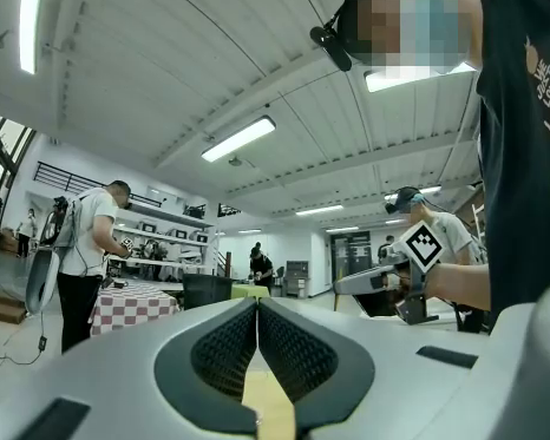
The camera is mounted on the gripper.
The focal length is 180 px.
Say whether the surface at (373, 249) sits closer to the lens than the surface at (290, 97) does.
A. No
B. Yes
A
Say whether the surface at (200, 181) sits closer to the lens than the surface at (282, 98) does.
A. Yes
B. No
B
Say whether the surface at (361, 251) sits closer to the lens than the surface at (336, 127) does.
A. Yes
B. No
B
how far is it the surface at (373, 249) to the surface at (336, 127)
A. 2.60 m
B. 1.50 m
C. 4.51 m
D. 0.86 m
C
